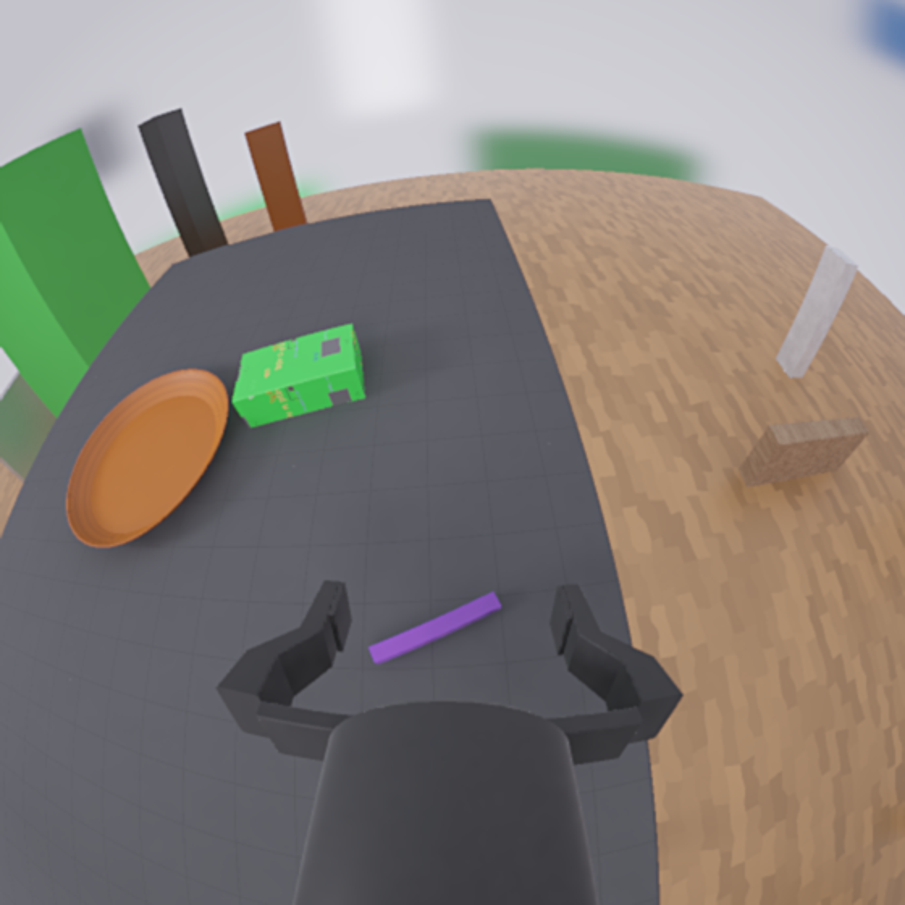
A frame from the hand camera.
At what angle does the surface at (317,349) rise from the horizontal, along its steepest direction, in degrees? ~0°
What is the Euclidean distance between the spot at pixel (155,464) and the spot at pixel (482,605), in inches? ~10.2 inches
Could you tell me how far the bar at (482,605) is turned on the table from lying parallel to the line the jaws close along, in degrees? ~26°
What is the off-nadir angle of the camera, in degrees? ~37°
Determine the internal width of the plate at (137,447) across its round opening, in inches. ~6.7 inches
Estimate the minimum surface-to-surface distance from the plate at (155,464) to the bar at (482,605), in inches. ~6.0 inches
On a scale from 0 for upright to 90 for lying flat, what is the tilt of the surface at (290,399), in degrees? ~0°
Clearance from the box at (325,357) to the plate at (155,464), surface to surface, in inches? ~0.4 inches
